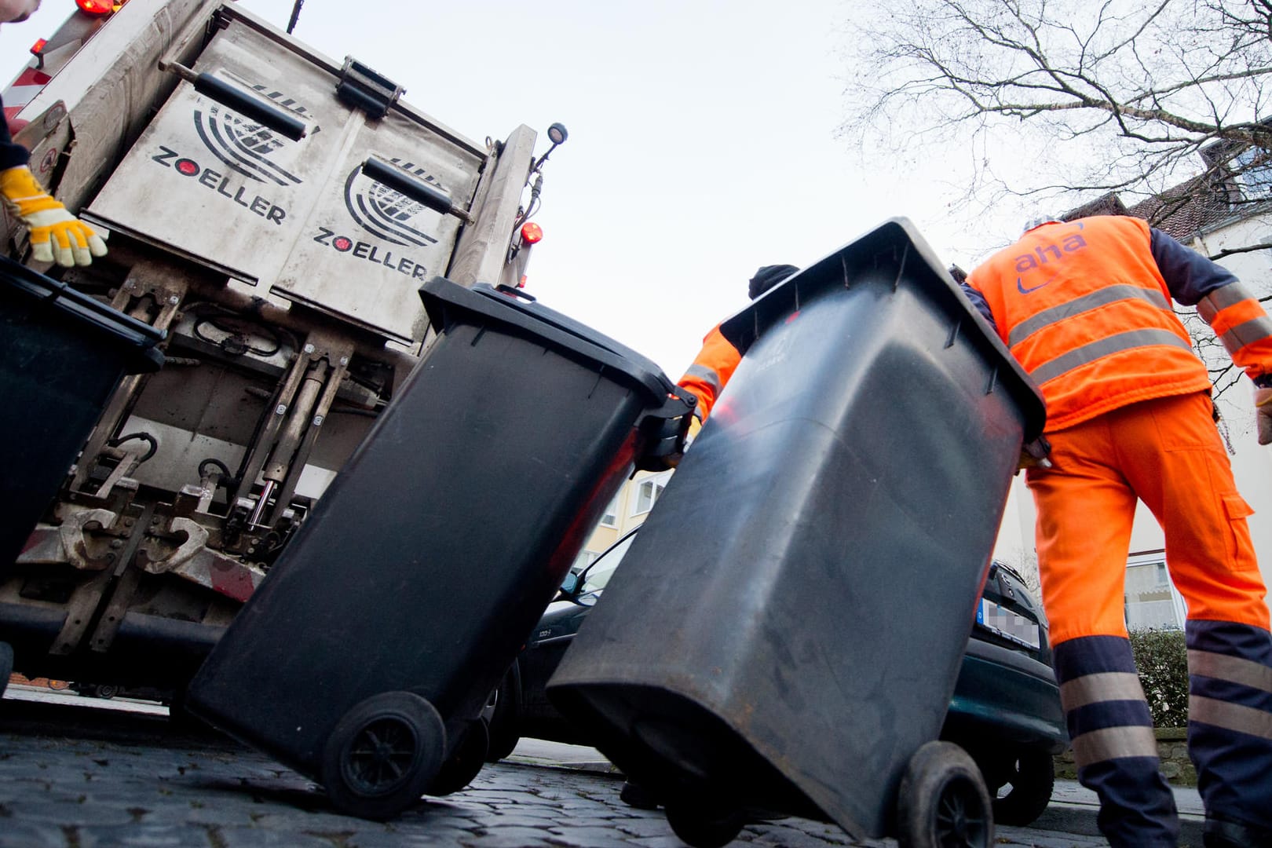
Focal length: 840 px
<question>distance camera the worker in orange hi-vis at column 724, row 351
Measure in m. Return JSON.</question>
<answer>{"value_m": 2.38}</answer>
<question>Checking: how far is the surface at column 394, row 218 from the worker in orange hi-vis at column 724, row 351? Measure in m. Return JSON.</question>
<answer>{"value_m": 2.32}</answer>
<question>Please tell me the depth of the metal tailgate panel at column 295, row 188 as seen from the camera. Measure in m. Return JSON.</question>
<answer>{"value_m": 3.77}</answer>
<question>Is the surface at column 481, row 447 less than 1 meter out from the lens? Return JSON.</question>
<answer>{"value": false}</answer>
